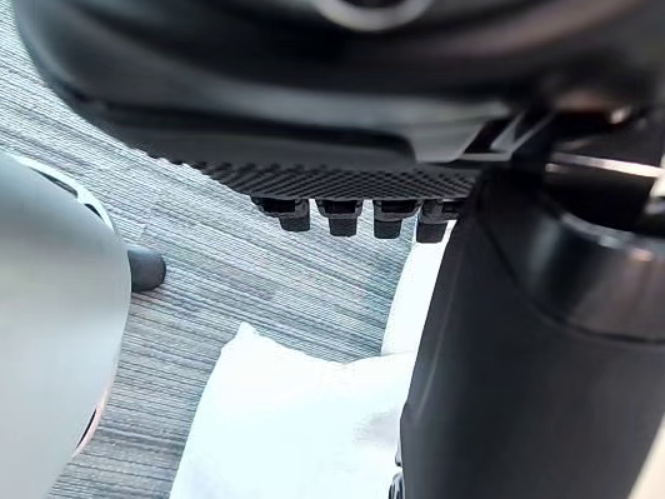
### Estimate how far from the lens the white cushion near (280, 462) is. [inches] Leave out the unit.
12.5

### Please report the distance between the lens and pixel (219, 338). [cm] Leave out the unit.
57.5

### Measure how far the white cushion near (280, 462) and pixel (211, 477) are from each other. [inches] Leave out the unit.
4.5

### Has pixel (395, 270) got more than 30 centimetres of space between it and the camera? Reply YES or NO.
YES

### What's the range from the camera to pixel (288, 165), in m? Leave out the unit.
0.068

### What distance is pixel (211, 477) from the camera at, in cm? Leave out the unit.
38.1

